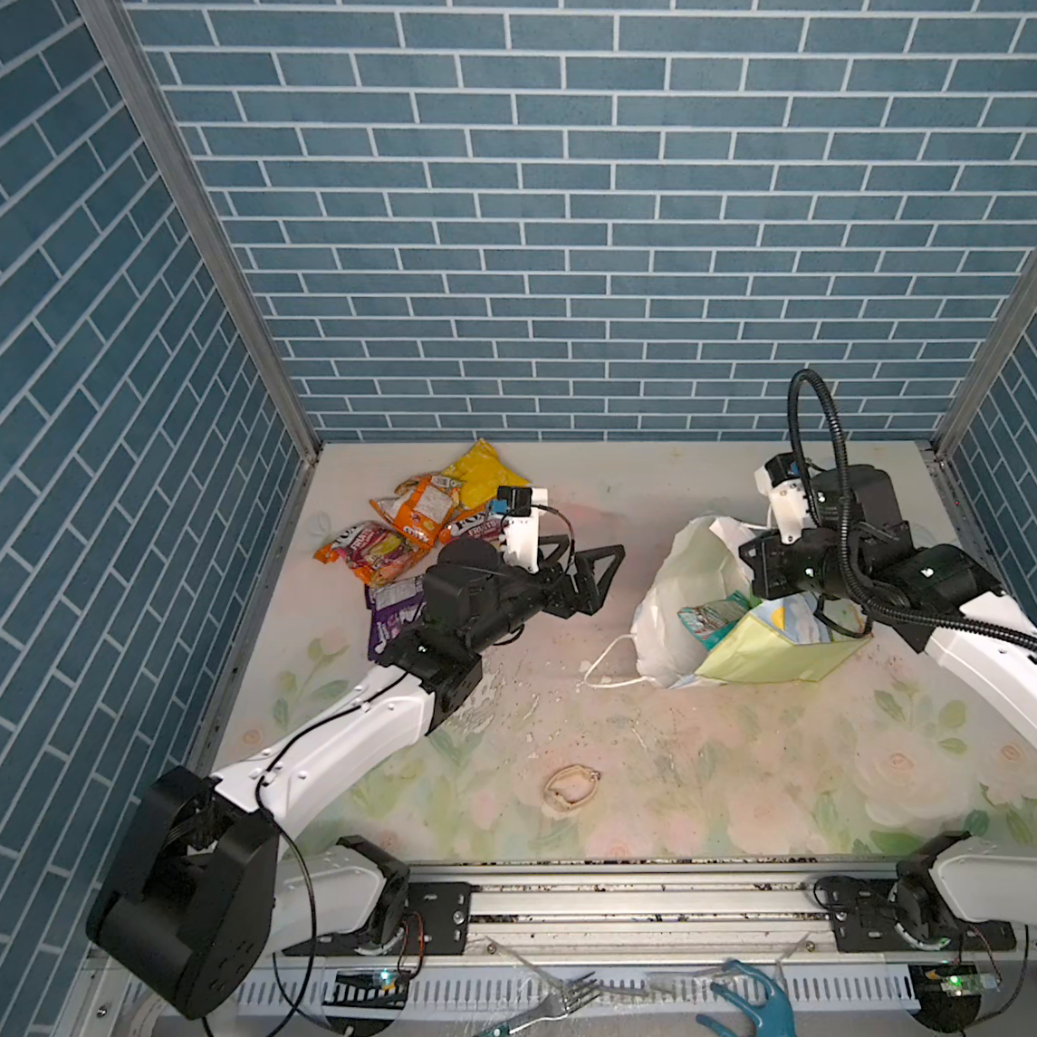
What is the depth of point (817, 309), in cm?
106.4
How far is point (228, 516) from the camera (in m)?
1.03
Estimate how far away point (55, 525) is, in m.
0.69
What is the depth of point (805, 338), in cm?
110.9
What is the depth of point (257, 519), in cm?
112.4
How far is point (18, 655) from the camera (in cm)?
64.7
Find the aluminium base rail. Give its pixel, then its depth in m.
(562, 910), 0.769 m
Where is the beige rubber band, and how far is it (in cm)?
(557, 803), 82.0 cm
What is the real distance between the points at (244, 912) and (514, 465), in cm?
88.5
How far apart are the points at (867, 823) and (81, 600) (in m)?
0.95
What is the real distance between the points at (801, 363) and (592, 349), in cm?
36.4
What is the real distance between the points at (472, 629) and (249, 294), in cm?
72.7
